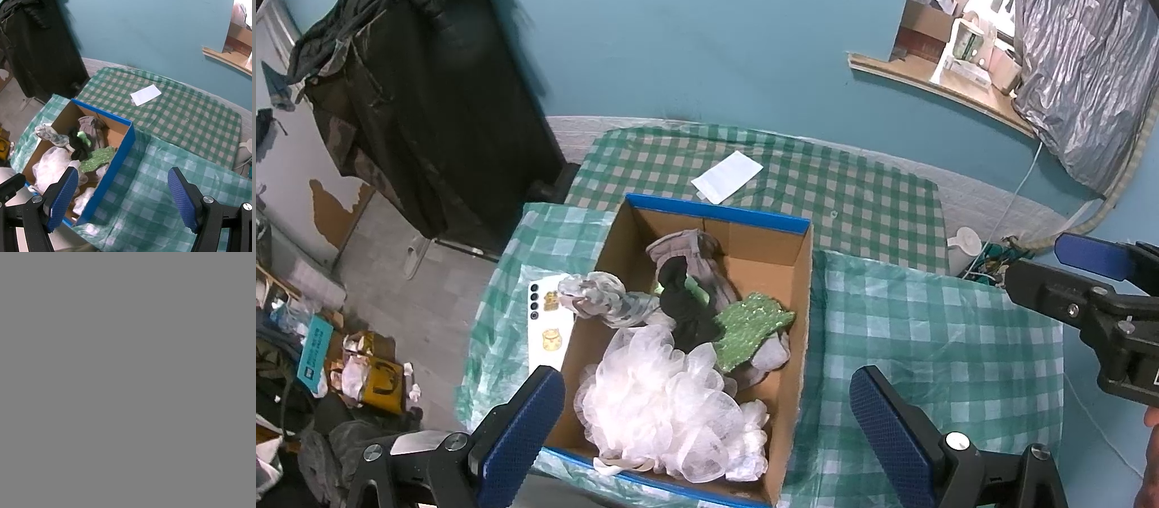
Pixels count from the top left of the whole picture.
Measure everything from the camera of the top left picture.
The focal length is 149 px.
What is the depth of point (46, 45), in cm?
85.5
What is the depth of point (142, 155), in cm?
45.2
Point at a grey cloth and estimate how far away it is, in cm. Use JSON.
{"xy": [89, 125], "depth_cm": 46.5}
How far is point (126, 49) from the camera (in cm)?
92.0
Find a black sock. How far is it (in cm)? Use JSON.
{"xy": [78, 147], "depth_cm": 40.6}
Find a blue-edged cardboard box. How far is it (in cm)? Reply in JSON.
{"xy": [122, 149], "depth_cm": 38.3}
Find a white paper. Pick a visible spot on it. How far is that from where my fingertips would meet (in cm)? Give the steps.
Where the fingertips would meet: at (124, 172), depth ≈ 12.9 cm
White paper: at (146, 95), depth ≈ 98.0 cm
Forward = object depth − fingertip depth = 98.0 − 12.9 = 85.1 cm
Right of the fingertips ≈ 15.1 cm
Down from the fingertips ≈ -27.9 cm
Straight-line distance = √(forward² + right² + down²) = √(85.1² + 15.1² + (-27.9)²) = 90.8 cm
